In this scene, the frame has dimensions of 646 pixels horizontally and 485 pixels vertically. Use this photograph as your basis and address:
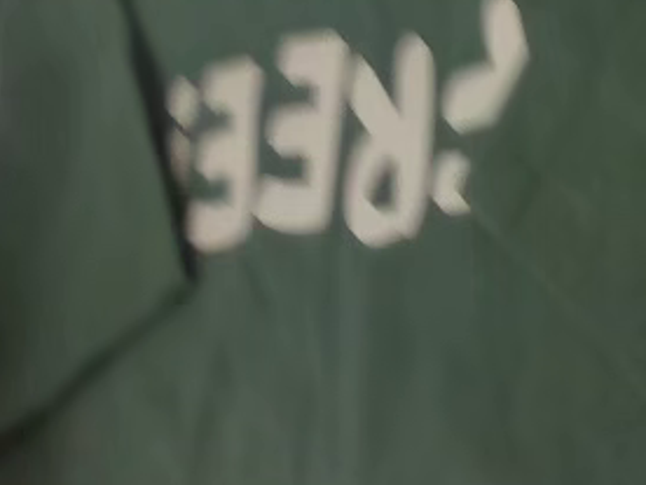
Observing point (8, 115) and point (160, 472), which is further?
point (8, 115)

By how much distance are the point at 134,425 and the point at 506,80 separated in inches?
7.03

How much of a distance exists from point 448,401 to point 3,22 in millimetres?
311

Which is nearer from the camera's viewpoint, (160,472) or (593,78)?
(593,78)

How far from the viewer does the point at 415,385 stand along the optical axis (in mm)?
333

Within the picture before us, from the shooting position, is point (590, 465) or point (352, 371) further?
point (352, 371)

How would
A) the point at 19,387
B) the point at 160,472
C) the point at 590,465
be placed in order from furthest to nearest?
1. the point at 19,387
2. the point at 160,472
3. the point at 590,465

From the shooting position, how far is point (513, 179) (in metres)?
0.31

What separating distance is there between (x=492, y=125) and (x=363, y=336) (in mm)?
65

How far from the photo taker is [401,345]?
0.34m

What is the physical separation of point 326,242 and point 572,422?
10.5cm

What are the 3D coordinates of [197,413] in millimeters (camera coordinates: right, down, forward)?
(-35, 48, 412)

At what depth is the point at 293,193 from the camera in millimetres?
391

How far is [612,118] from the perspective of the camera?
29.0 centimetres

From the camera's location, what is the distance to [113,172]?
482 millimetres

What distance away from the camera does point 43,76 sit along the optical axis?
0.54 metres

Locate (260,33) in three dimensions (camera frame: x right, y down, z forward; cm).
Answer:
(-1.8, -6.1, 41.8)

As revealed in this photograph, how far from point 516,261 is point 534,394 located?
0.03 meters

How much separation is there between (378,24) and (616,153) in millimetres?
100

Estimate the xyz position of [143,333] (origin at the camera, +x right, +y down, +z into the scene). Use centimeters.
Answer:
(-5.4, 2.7, 44.7)

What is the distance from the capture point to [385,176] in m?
0.36

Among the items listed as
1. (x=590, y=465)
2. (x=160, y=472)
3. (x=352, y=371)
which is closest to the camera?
(x=590, y=465)

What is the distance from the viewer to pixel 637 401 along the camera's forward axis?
0.27 meters
